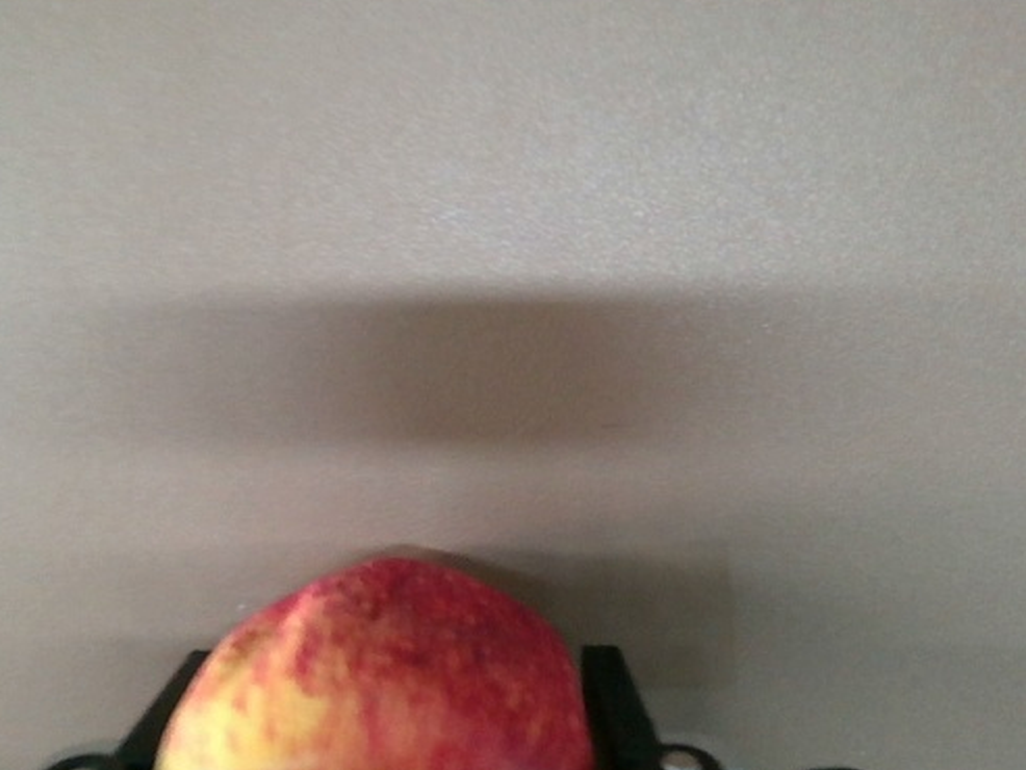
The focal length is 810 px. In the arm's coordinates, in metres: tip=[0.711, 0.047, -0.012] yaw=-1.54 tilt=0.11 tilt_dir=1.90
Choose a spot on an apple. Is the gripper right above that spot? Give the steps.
Apple: at (381, 725)
Spot straight below the gripper: (407, 682)
Offset right in the image ≈ 0.007 m (as if seen from straight overhead; perspective puts the point's pixel left of the landing spot)
Offset up in the image ≈ 0.022 m (as if seen from straight overhead; perspective puts the point's pixel below the landing spot)
Image right, in the arm's axes = (cos(yaw), sin(yaw)) = (cos(-1.54), sin(-1.54)) = (0.031, -1.000)
Image up, in the arm's axes = (-sin(yaw), cos(yaw)) = (1.000, 0.031)
Move = offset right × image right + offset up × image up = 0.007 × (0.031, -1.000) + 0.022 × (1.000, 0.031) = (0.022, -0.006) m
Target = tip + move = (0.711, 0.047) + (0.022, -0.006) = (0.733, 0.041) m
Length of the move = √(0.022² + (-0.006)²) = 0.023 m
Lined up (within 0.02 m)? 0.023 ≥ 0.02, so no
